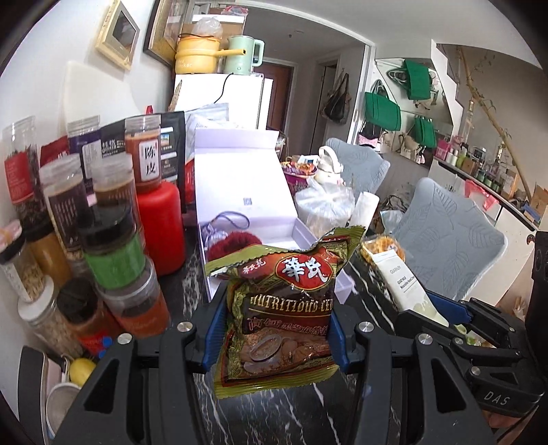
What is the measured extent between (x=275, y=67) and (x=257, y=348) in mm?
4285

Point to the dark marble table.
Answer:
(274, 418)

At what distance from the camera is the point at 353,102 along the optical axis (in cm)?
173.4

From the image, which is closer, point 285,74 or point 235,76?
point 235,76

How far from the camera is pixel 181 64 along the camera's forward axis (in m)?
0.710

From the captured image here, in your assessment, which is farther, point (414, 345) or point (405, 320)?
point (405, 320)

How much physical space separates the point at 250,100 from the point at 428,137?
7.124 feet

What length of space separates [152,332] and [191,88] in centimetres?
105.6

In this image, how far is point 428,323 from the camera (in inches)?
3.74

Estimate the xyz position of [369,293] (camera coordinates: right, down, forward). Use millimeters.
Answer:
(197, 126, 383)

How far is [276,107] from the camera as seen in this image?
3501 mm

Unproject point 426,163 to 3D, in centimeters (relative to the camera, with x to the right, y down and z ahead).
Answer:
(196.9, -88.1, 206.9)

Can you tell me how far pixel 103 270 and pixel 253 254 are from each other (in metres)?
0.176

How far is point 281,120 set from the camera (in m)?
3.662

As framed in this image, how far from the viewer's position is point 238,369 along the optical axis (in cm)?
9.2

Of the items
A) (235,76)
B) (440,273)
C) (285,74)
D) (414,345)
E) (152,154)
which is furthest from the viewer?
(285,74)

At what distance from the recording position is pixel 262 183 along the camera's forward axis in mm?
492

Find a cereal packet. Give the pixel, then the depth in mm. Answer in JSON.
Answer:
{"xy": [281, 301], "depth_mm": 86}

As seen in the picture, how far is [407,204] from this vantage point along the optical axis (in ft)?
5.926

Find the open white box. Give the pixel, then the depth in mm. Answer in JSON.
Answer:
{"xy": [240, 192], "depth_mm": 461}
